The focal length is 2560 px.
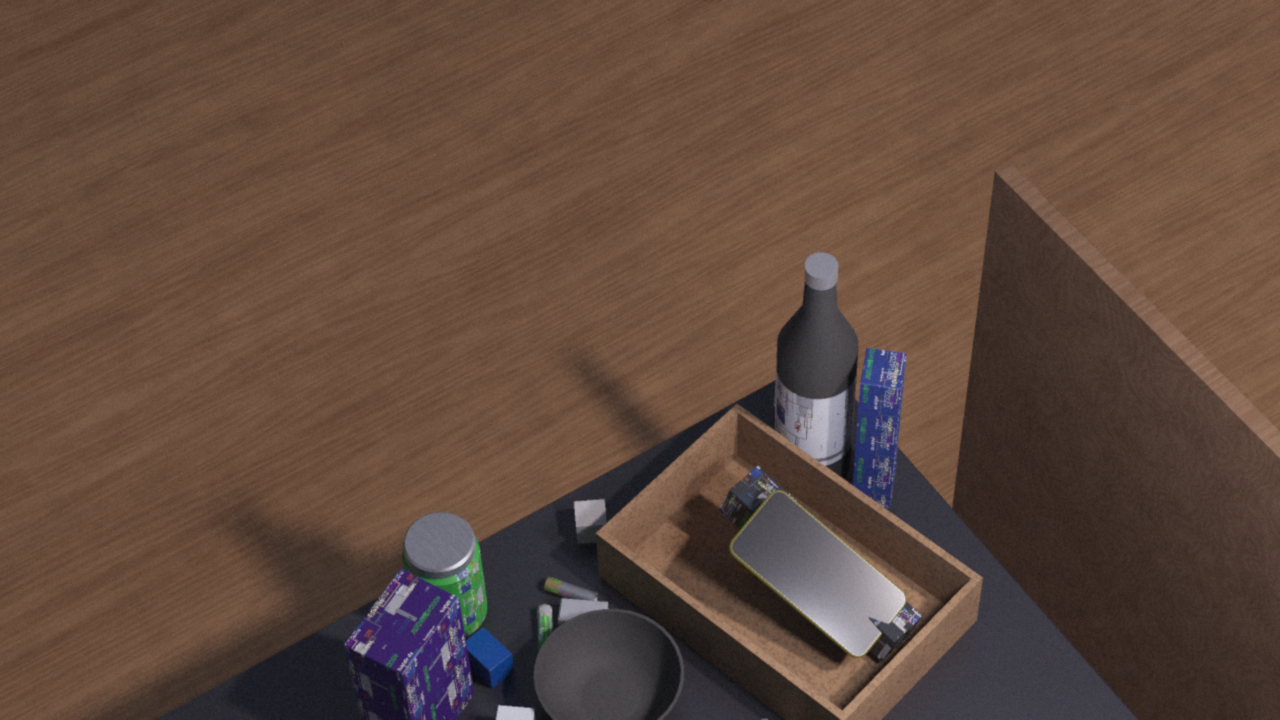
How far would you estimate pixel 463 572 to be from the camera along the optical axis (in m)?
2.337

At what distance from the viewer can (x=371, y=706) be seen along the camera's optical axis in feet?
7.506

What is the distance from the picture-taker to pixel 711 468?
2501mm

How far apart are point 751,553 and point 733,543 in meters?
0.019

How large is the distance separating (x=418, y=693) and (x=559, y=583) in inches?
9.17

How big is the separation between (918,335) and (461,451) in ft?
2.291

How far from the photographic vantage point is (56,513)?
11.957ft

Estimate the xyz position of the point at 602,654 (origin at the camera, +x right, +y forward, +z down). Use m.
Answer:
(-0.035, 2.391, 0.275)

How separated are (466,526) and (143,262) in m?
1.712

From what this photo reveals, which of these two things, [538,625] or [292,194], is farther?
[292,194]

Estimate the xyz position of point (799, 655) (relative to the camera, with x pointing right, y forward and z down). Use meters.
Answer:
(0.149, 2.393, 0.276)

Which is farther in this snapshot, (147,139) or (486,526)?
(147,139)

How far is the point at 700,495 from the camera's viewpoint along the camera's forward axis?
250.5cm

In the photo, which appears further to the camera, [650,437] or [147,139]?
[147,139]

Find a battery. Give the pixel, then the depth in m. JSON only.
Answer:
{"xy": [569, 590], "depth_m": 2.430}

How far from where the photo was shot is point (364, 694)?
7.468 ft

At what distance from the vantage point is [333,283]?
152.99 inches

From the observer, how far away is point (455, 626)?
2.266 metres

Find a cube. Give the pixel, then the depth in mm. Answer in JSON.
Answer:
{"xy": [589, 519], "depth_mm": 2460}
